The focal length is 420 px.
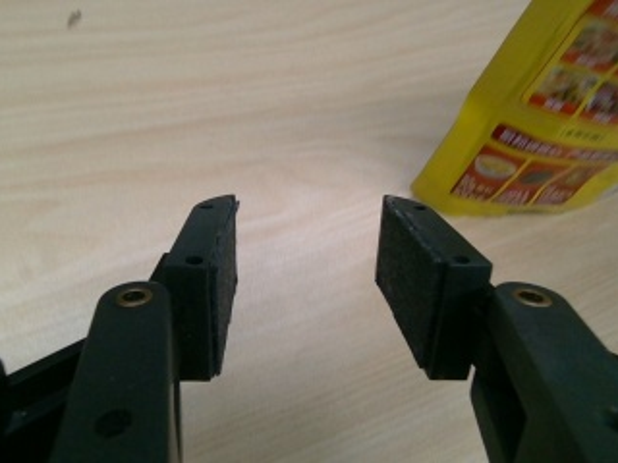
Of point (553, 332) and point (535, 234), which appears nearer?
point (553, 332)

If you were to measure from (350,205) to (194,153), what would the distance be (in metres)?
0.071

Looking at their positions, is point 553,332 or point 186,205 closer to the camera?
point 553,332

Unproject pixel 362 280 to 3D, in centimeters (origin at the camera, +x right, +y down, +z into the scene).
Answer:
(2.0, 1.9, 16.1)

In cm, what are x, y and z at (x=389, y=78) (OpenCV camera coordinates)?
(4.5, -8.6, 23.9)

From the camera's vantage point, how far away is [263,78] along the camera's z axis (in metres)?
0.218

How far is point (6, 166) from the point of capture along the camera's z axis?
0.516 feet

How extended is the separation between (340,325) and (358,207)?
5.5cm

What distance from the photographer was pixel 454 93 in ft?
0.793

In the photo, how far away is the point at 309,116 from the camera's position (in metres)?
0.207

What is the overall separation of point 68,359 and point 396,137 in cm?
18.0

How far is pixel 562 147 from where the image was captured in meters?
0.152

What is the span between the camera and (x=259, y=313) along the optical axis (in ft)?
0.478

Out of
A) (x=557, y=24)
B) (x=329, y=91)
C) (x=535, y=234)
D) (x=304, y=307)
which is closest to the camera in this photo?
(x=557, y=24)

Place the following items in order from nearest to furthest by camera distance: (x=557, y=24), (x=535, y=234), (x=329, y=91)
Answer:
1. (x=557, y=24)
2. (x=535, y=234)
3. (x=329, y=91)

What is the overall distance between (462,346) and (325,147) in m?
0.130

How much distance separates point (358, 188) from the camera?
0.614 ft

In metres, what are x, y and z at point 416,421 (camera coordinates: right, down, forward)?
(0.034, 0.061, 0.137)

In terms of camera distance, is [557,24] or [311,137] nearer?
[557,24]

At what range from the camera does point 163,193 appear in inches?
6.51

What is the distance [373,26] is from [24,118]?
0.206 meters

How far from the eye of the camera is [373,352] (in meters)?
0.146

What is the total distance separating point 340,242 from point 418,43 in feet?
0.540
